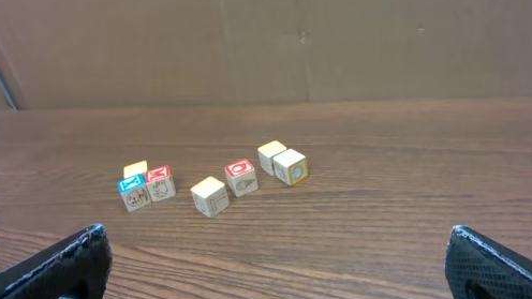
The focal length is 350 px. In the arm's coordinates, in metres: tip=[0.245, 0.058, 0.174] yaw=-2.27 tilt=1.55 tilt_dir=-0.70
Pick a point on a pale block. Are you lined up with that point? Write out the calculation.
Pale block: pixel (241, 180)
Going straight down, the gripper lands: below the picture
Gap right in the picture ≈ -0.069 m
Gap up in the picture ≈ 0.272 m
Picture right, in the arm's axes = (cos(yaw), sin(yaw)) = (cos(-2.27), sin(-2.27)) = (-0.644, -0.765)
Picture up, in the arm's axes = (-sin(yaw), cos(yaw)) = (0.765, -0.644)
Move = gap right × picture right + gap up × picture up = -0.069 × (-0.644, -0.765) + 0.272 × (0.765, -0.644) = (0.253, -0.122) m
Target = tip + move = (0.245, 0.058) + (0.253, -0.122) = (0.498, -0.064) m
Length of the move = √(0.253² + (-0.122)²) = 0.281 m
Lined up (within 0.02 m)? 0.281 ≥ 0.02, so no
